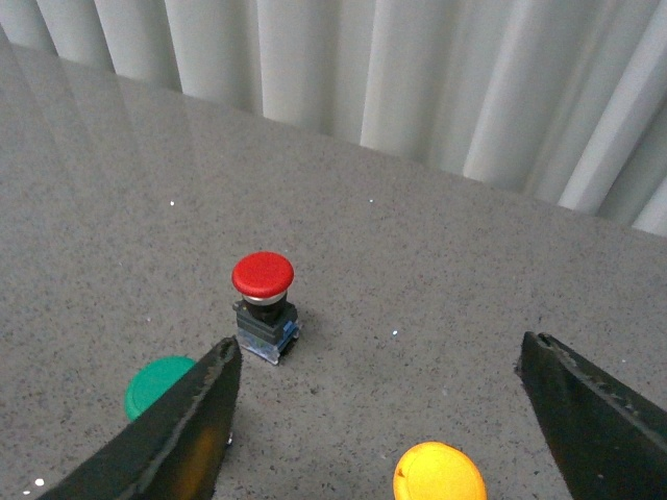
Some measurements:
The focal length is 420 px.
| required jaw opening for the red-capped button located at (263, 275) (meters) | 0.038 |
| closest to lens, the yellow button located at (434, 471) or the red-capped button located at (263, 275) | yellow button |
